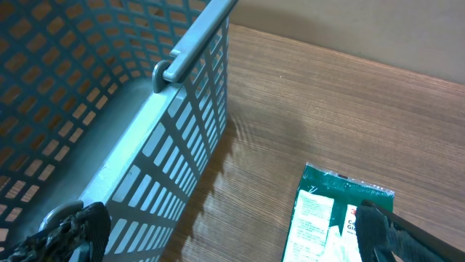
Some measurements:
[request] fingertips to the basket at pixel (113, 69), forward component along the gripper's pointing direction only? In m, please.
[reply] roughly 0.371 m
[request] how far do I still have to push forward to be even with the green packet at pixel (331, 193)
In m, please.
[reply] roughly 0.210 m
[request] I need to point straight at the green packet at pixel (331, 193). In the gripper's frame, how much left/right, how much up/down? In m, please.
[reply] 0.150 m to the right, 0.171 m down
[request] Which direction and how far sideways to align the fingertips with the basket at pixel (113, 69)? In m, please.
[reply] 0.223 m to the left
